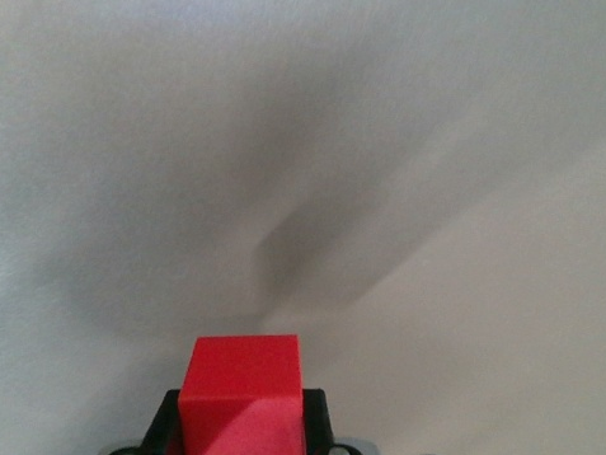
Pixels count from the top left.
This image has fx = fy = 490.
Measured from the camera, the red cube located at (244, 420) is 138 millimeters away.
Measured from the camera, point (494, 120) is 187 millimeters away.
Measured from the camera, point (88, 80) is 162 millimeters away.
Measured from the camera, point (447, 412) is 247 millimeters away.
